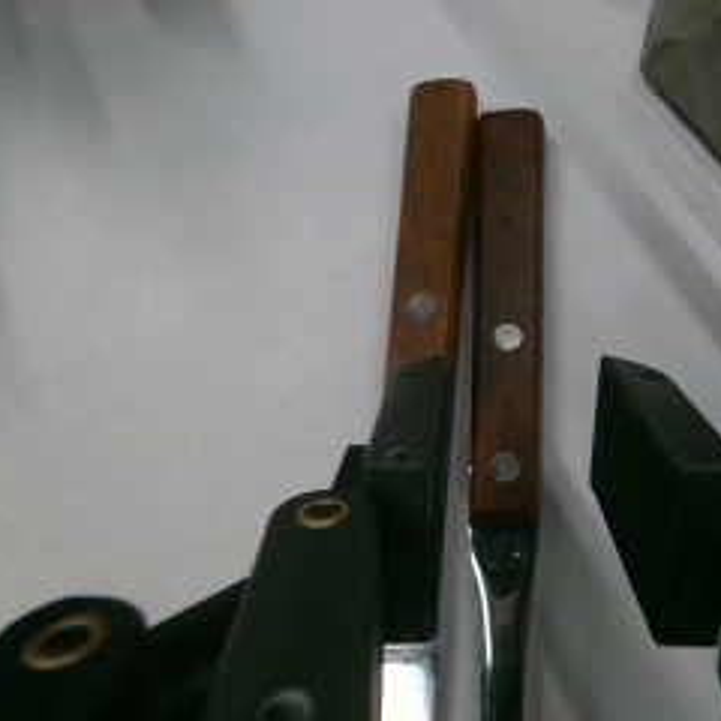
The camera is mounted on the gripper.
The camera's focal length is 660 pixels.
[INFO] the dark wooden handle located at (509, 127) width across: 1.3 cm
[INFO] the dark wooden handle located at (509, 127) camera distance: 15.2 cm
